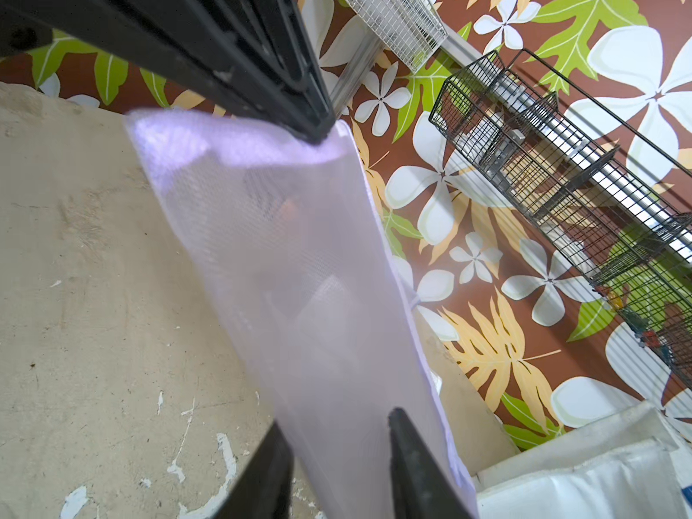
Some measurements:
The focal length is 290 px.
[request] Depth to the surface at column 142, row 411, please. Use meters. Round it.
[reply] about 0.23 meters
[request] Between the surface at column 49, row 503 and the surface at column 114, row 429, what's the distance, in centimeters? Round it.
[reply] about 5 centimeters
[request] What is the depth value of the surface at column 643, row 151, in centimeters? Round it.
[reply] about 44 centimeters
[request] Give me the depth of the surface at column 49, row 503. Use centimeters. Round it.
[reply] about 18 centimeters
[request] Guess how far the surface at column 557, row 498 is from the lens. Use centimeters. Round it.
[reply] about 26 centimeters
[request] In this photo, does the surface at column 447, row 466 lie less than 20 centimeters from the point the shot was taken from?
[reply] yes
